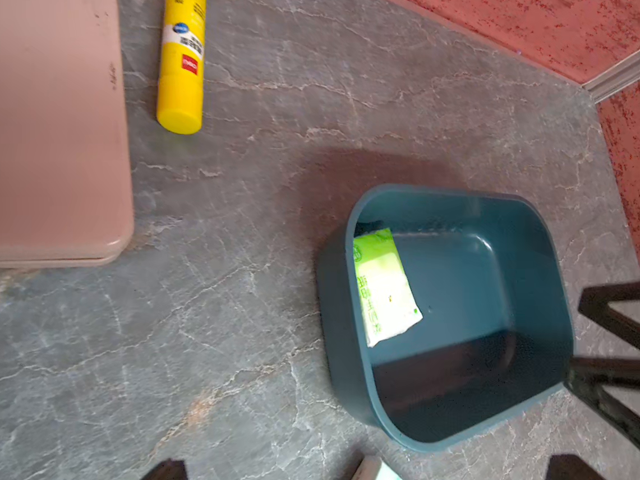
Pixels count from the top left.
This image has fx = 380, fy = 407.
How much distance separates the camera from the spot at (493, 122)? about 0.465 m
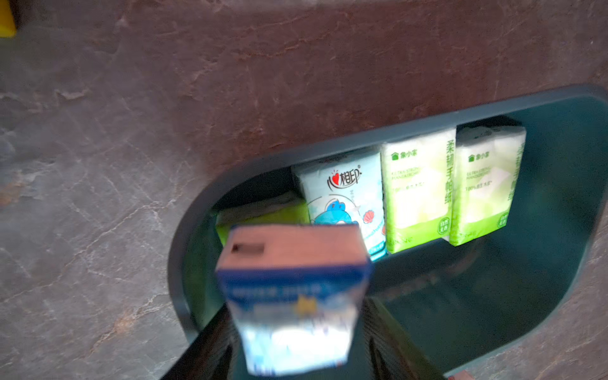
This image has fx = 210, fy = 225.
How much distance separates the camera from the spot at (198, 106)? about 0.124 m
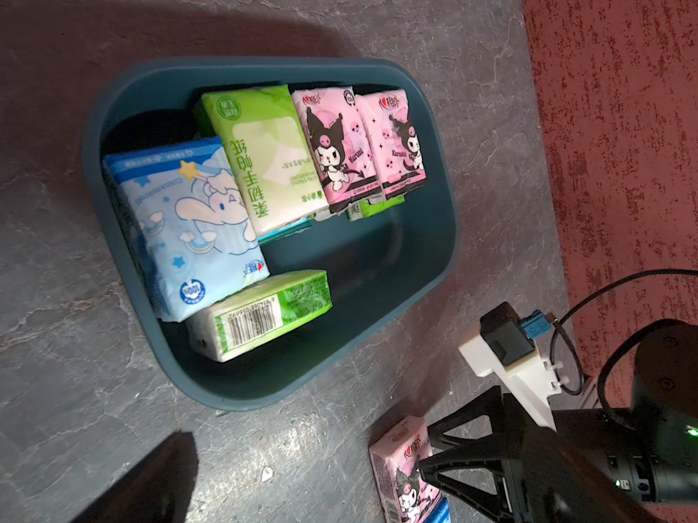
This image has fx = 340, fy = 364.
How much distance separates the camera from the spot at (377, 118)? about 0.250 m
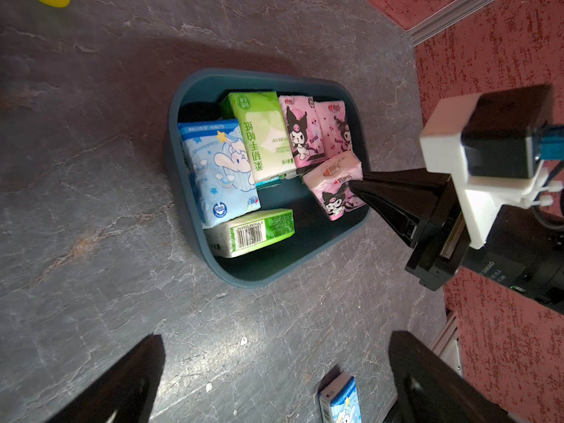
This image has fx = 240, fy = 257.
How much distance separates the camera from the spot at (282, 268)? about 0.210 m
